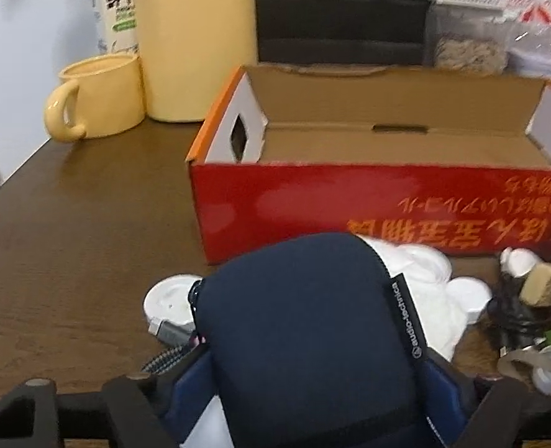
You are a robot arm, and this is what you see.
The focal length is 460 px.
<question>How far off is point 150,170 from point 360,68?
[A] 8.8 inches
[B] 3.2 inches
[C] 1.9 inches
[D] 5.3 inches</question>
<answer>A</answer>
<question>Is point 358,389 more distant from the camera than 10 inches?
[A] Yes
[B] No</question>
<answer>B</answer>
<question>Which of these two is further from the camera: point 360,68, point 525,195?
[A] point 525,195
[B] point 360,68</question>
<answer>B</answer>
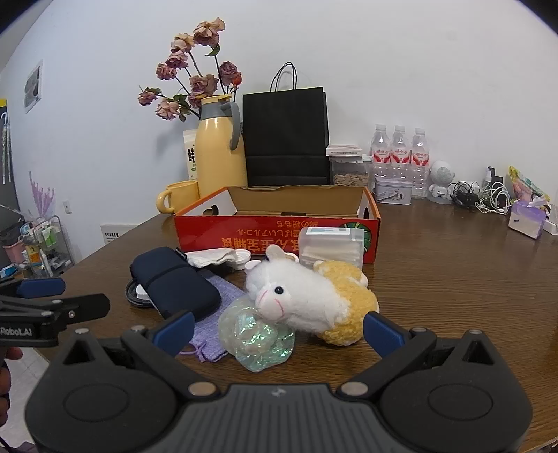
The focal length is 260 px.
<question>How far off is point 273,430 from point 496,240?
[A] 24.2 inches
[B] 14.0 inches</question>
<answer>A</answer>
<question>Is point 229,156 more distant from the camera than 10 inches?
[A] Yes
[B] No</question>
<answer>A</answer>
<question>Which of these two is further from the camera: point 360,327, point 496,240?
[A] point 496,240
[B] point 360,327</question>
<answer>A</answer>
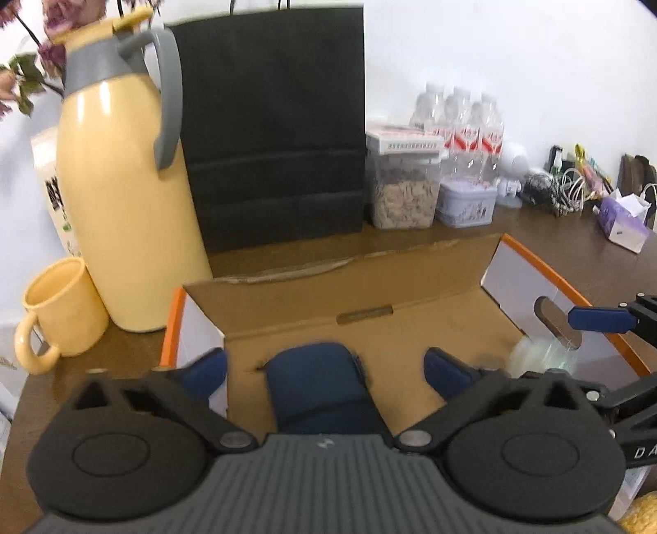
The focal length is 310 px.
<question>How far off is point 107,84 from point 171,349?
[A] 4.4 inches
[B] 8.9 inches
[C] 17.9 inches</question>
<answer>B</answer>
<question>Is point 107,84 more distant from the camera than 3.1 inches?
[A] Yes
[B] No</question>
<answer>A</answer>
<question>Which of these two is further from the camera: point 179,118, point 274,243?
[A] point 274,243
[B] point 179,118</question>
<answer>A</answer>
